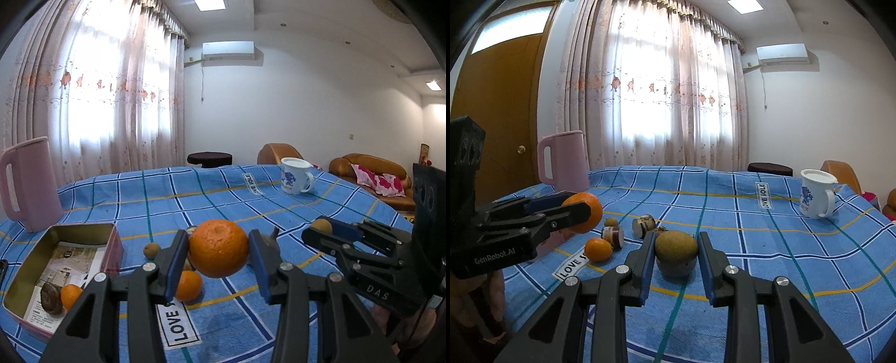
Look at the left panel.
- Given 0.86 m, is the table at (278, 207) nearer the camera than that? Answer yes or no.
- Yes
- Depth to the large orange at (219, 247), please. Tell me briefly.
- The large orange at (219, 247) appears at a camera distance of 10.7 cm.
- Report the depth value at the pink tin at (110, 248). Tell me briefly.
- The pink tin at (110, 248) has a depth from the camera of 18.4 cm.
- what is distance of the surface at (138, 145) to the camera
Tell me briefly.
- The estimated depth of the surface at (138, 145) from the camera is 153.2 cm.
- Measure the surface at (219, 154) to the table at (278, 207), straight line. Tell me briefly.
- The real-world distance between the surface at (219, 154) and the table at (278, 207) is approximately 205.2 cm.
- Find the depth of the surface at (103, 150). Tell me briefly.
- The distance between the lens and the surface at (103, 150) is 109.9 cm.
